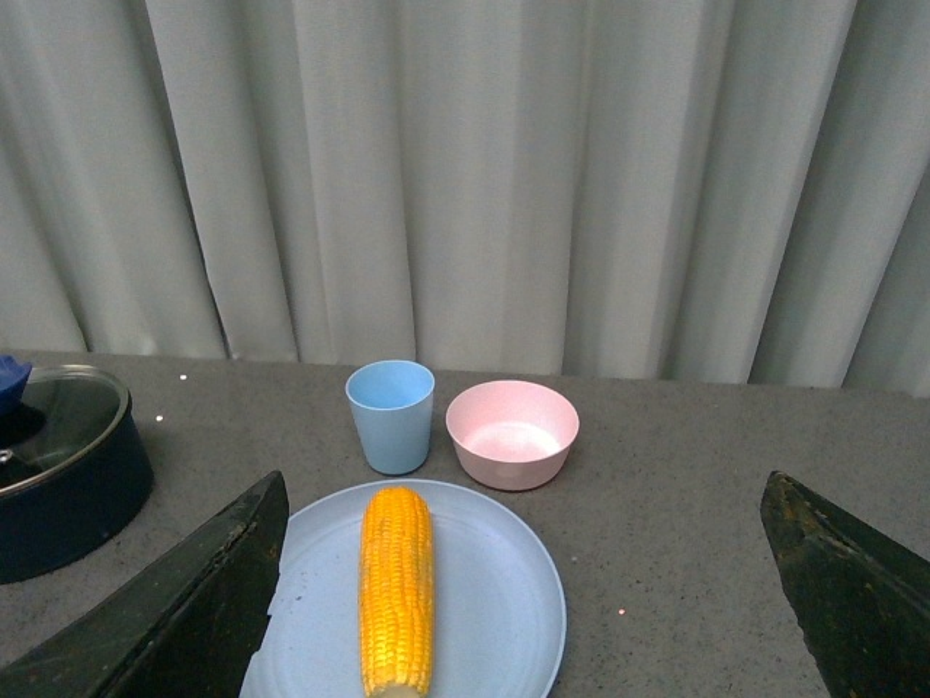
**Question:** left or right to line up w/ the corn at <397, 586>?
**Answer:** Left

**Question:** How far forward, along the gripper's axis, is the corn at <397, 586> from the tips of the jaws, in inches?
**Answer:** Approx. 6.7in

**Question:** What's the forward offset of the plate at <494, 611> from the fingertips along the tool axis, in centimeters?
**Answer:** Approx. 18.2cm

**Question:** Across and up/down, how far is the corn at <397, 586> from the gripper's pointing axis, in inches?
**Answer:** Left: 2.1in, down: 9.5in

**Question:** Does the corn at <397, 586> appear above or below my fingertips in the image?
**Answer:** Below

